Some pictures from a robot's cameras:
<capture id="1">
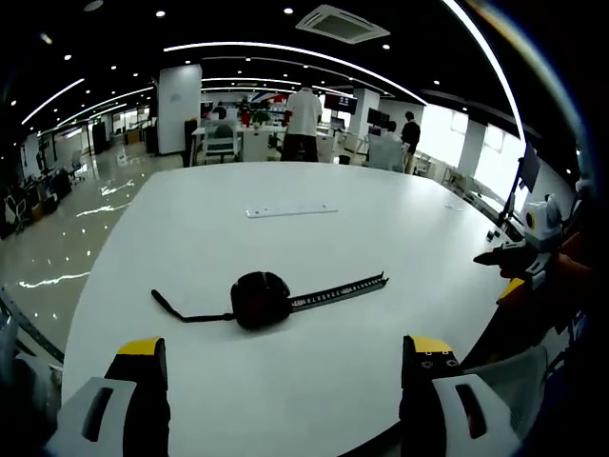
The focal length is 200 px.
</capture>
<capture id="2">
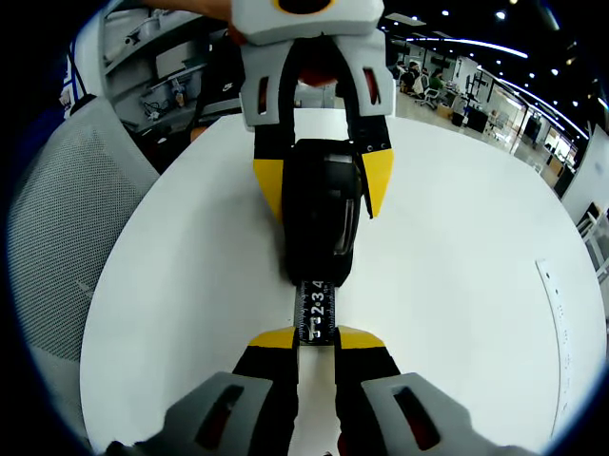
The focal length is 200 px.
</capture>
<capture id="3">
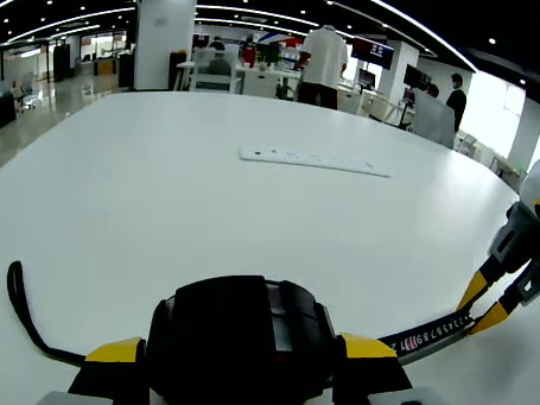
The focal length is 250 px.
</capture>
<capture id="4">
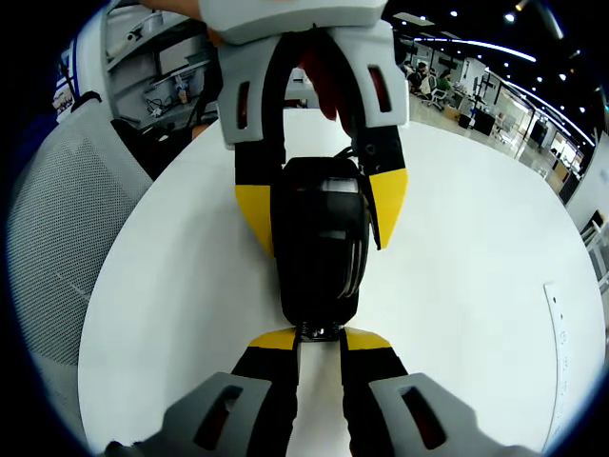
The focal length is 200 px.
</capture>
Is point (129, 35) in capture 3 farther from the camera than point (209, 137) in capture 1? Yep
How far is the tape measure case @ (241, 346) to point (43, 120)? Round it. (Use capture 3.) About 15 feet
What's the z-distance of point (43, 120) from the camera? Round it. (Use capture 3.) About 9 feet
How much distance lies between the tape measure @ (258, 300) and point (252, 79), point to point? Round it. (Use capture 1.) About 24 feet
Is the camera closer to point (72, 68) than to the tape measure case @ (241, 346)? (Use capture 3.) Nope
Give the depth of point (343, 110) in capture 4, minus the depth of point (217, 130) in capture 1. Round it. -8 feet
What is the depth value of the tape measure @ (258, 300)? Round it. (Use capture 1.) About 1 foot
